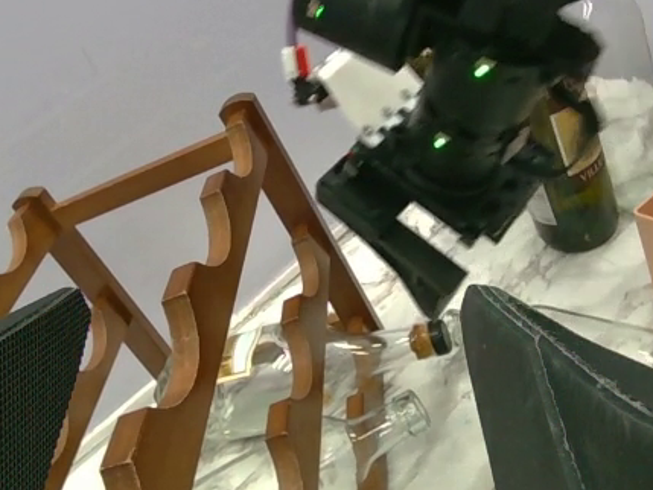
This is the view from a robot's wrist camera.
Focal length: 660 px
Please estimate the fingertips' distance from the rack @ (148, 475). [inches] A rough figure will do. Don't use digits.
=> Five inches.
